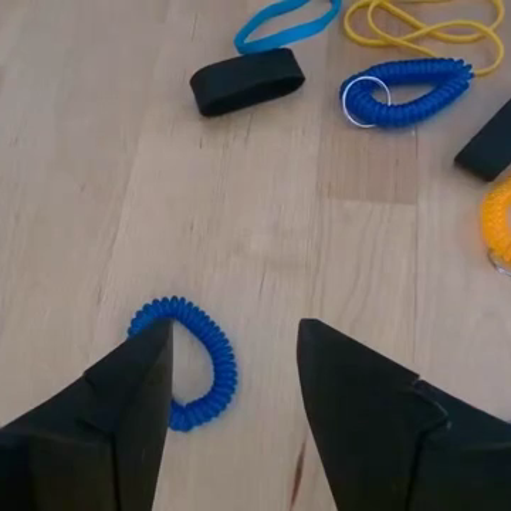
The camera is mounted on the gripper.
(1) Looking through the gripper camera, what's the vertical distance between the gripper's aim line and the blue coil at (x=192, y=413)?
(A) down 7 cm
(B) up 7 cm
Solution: A
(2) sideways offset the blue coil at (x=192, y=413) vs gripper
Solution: left 1 cm
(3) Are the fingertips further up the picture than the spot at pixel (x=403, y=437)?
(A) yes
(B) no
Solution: A
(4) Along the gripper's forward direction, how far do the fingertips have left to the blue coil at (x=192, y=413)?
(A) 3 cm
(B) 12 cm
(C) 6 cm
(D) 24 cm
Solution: C
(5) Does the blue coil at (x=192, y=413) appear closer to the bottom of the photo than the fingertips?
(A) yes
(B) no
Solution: A
